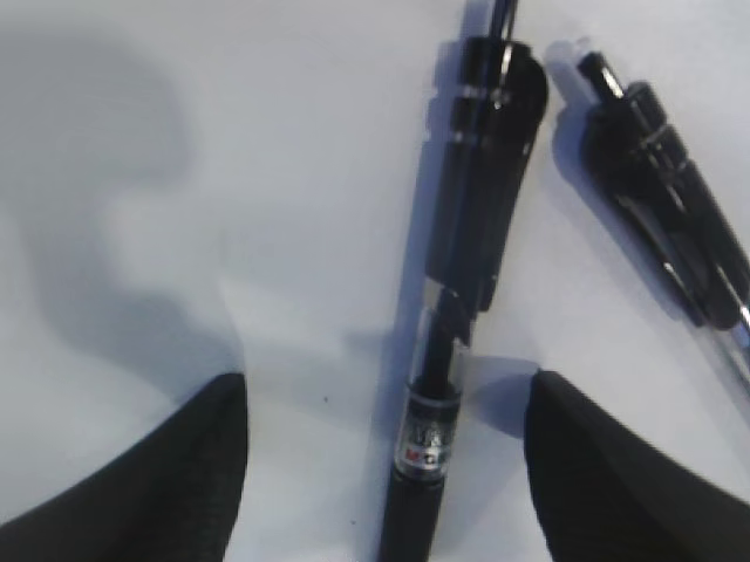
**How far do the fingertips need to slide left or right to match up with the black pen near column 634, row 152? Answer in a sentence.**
The left/right displacement of the black pen near column 634, row 152 relative to the tool tip is 43 mm to the right.

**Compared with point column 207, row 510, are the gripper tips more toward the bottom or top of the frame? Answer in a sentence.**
The gripper tips are nearer the top of the frame than point column 207, row 510.

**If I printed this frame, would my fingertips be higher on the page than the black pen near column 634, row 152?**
No.

